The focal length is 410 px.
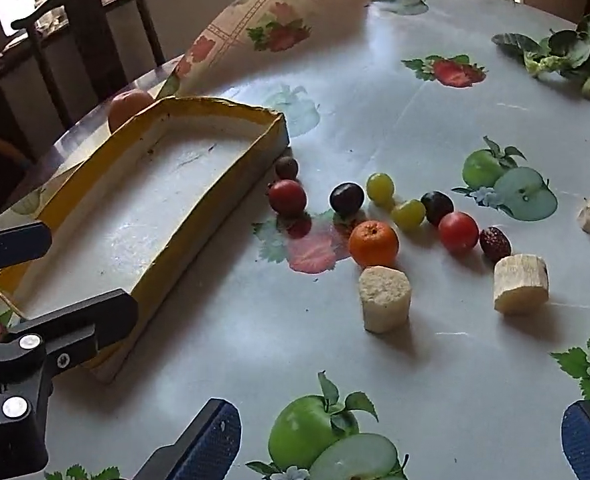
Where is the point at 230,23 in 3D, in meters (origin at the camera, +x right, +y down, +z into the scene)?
(-0.111, -0.311, 0.537)

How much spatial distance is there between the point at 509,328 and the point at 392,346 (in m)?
0.08

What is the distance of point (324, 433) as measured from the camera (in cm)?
21.4

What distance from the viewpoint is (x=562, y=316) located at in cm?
22.9

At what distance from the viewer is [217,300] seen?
30.6 cm

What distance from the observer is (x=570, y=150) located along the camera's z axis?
1.067 ft

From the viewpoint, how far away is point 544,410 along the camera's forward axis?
18.9 centimetres

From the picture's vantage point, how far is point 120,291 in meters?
0.14

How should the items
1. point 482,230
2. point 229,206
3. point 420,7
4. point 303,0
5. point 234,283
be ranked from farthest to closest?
point 303,0, point 420,7, point 229,206, point 234,283, point 482,230

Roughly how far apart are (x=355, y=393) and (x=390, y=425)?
29mm

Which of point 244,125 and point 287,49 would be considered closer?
point 244,125

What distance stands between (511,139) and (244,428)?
33.6 cm

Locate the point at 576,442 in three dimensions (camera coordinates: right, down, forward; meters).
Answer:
(0.075, 0.056, 0.083)

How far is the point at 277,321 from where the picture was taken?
0.919 ft

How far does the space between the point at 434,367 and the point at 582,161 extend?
0.835 ft

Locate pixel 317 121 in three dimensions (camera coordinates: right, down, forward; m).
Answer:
(0.019, -0.127, 0.431)

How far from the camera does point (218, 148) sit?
44.2cm

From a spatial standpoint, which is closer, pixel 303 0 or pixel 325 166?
pixel 325 166

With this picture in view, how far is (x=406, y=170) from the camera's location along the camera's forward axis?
357 mm

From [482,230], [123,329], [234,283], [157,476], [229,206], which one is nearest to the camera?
[157,476]

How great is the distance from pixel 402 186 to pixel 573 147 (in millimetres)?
179

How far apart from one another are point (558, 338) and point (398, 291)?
0.11 metres

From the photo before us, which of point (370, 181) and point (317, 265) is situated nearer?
point (317, 265)
